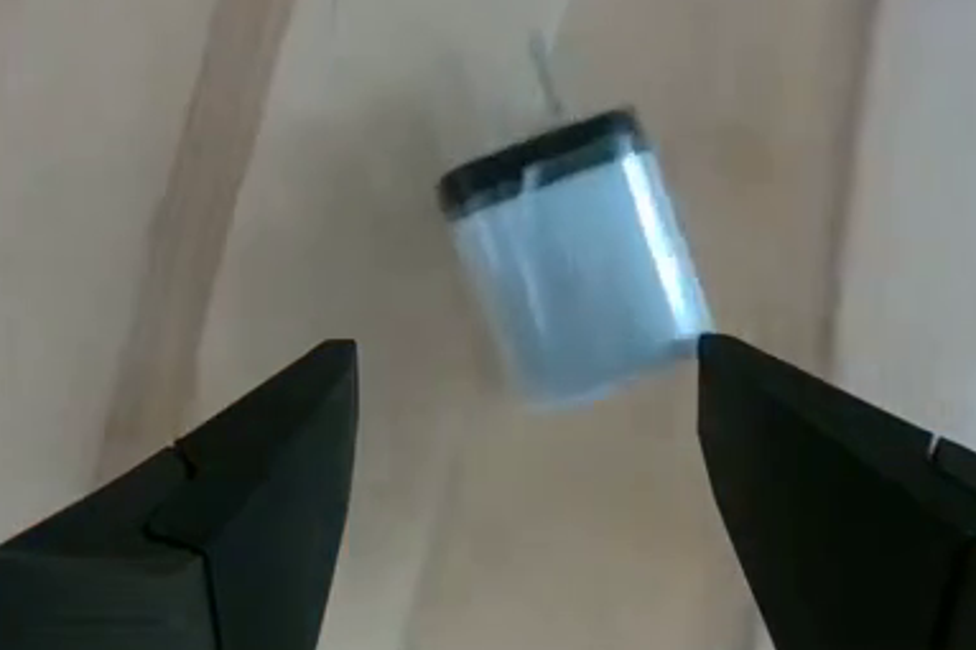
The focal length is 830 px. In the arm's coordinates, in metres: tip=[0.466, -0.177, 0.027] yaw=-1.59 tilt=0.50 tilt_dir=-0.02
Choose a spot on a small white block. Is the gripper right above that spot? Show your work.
Small white block: at (574, 274)
Spot straight below the gripper: (544, 383)
Error right in the picture ≈ 0.004 m
Error up in the picture ≈ 0.015 m
Picture right, in the arm's axes = (cos(yaw), sin(yaw)) = (cos(-1.59), sin(-1.59)) = (-0.019, -1.000)
Picture up, in the arm's axes = (-sin(yaw), cos(yaw)) = (1.000, -0.019)
Move = error right × picture right + error up × picture up = 0.004 × (-0.019, -1.000) + 0.015 × (1.000, -0.019) = (0.015, -0.004) m
Goal = tip + move = (0.466, -0.177) + (0.015, -0.004) = (0.481, -0.181) m
Length of the move = √(0.015² + (-0.004)²) = 0.016 m
Lined up (within 0.02 m)? 0.016 < 0.02, so yes
